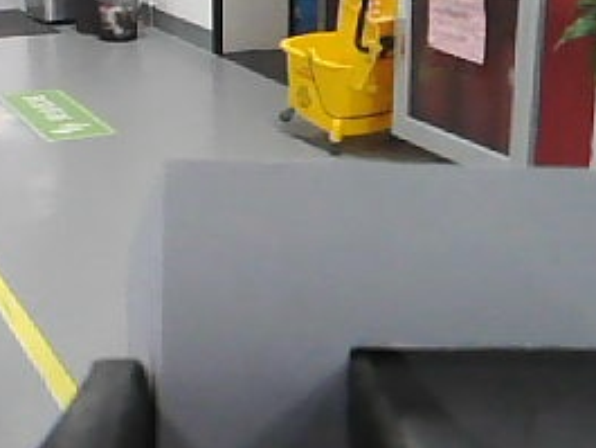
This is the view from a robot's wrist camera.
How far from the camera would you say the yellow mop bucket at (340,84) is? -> 3698mm
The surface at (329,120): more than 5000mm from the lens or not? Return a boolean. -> false
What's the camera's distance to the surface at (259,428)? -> 114mm
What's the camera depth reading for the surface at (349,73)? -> 3665mm
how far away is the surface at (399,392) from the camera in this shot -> 111mm
